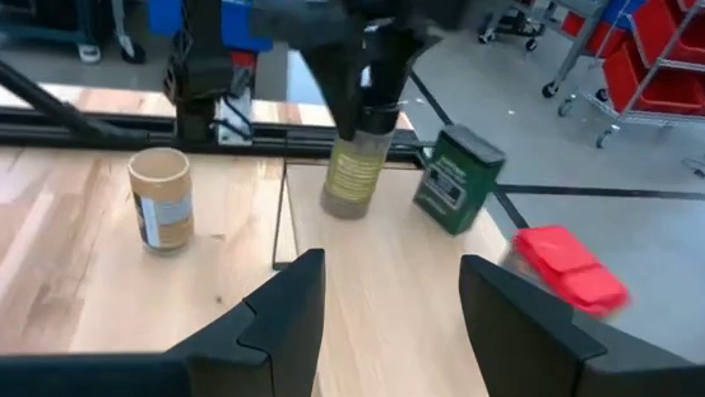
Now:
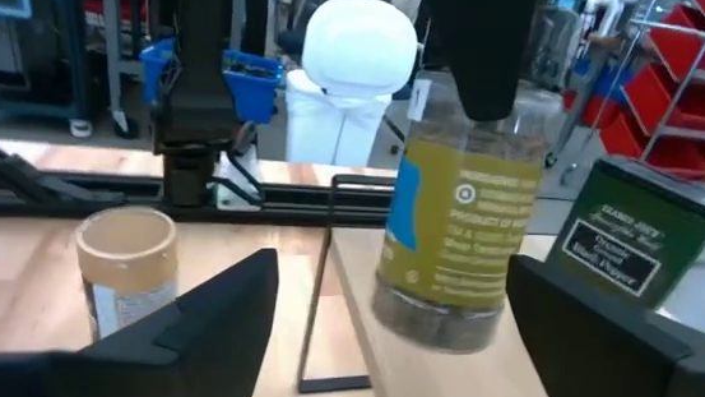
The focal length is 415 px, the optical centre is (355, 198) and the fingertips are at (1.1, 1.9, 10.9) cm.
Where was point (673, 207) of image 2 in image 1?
[472, 161]
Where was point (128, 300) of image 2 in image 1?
[162, 206]
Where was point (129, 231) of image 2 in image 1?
[160, 164]
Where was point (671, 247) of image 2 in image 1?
[470, 182]
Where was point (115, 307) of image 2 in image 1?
[155, 210]
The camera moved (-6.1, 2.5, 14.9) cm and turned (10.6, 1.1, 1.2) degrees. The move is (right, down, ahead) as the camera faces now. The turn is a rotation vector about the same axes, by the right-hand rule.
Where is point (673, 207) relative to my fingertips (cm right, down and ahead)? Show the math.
In image 1: (472, 161)
Lens distortion: small
With the camera's turn undone = (472, 161) rotated by (-10.6, -1.1, -1.2) degrees = (463, 236)
Parallax in x = 463 - 673 = -210 px
Pixels from centre = 463 - 355 = 108 px
Depth = (focal length * move right - pixels from centre * move ahead) / parallax = (415 * (-6.1) - 108 * 14.9) / (-210) = (-2531.5 - 1609.2) / (-210) = -4140.7 / (-210) = 19.7 cm
Right of the camera ~ 15.3 cm
Down from the camera ~ 0.4 cm
From the fingertips = (right, down, depth) - fingertips = (15.3, 0.4, 19.7) - (1.1, 1.9, 10.9) = (14.2, -1.5, 8.8) cm
Between the fingers? no
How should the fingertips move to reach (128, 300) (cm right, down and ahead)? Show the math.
In image 1: (162, 206)
Lens distortion: small
With the camera's turn undone = (162, 206) rotated by (-10.6, -1.1, -1.2) degrees = (149, 289)
Parallax in x = 149 - 128 = 21 px
Pixels from centre = 149 - 355 = -206 px
Depth = (focal length * move right - pixels from centre * move ahead) / parallax = (415 * (-6.1) - (-206) * 14.9) / 21 = (-2531.5 - (-3069.4)) / 21 = 537.9 / 21 = 25.6 cm
Right of the camera ~ -14.2 cm
Down from the camera ~ 6.4 cm
From the fingertips = (right, down, depth) - fingertips = (-14.2, 6.4, 25.6) - (1.1, 1.9, 10.9) = (-15.3, 4.5, 14.7) cm
Between the fingers? no
